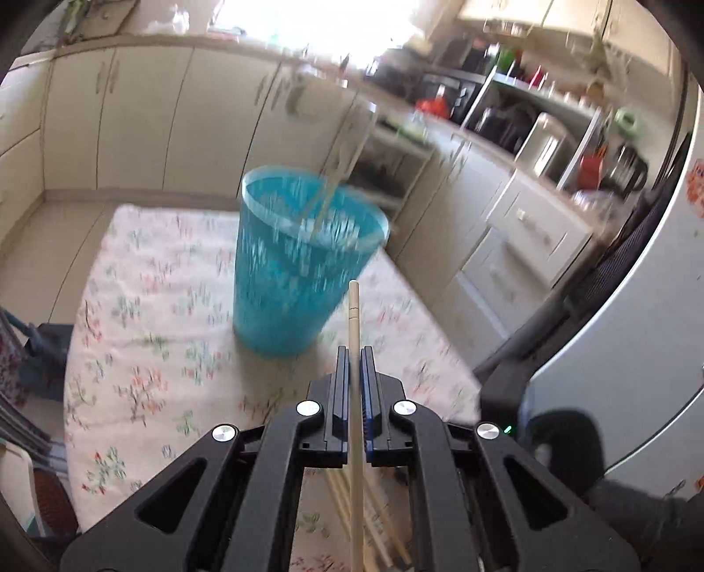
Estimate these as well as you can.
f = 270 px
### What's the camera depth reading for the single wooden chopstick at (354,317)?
14 centimeters.

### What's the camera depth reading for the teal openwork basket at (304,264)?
19 centimeters.

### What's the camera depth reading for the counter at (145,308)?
23 centimeters.

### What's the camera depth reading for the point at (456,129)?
100 centimeters.

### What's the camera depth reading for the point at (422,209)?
119 centimeters.

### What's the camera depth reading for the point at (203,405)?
20 centimeters.

